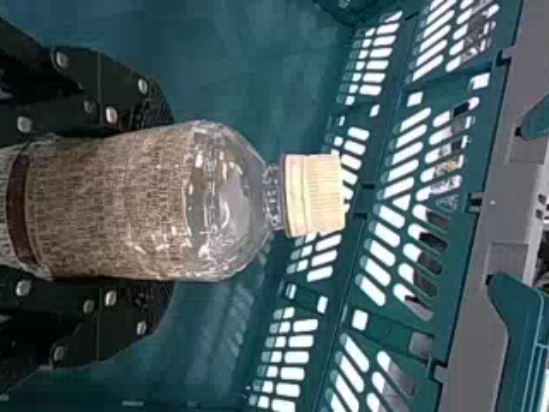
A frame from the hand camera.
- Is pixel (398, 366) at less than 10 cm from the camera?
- No
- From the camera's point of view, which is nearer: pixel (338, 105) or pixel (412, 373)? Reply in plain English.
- Pixel (412, 373), it seems.
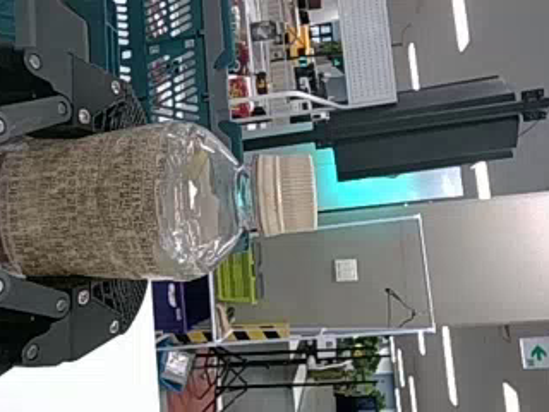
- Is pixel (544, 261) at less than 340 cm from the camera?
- Yes
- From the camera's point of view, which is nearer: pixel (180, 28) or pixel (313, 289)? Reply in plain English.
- Pixel (180, 28), it seems.
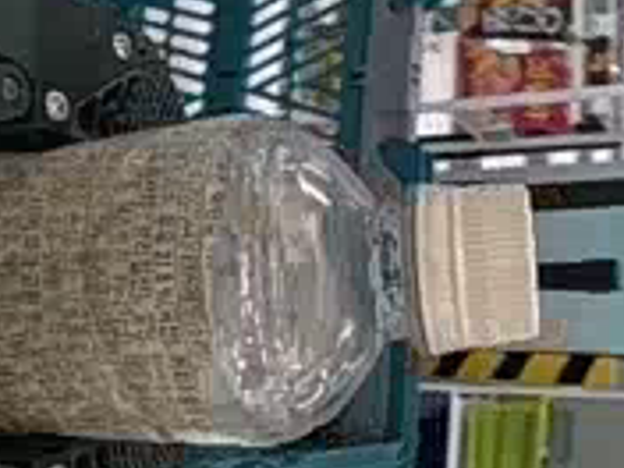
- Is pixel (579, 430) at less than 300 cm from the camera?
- Yes
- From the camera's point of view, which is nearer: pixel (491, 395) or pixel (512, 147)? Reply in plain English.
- Pixel (512, 147), it seems.
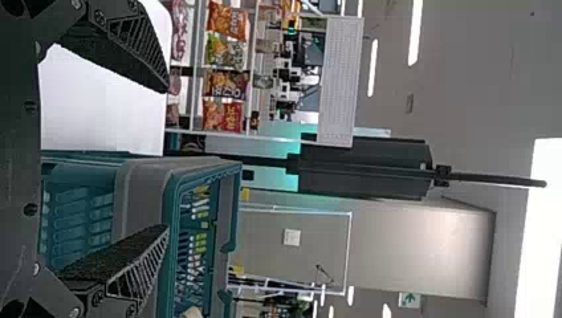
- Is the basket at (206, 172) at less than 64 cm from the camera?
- Yes
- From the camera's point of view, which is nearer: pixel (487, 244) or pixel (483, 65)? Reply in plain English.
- Pixel (487, 244), it seems.
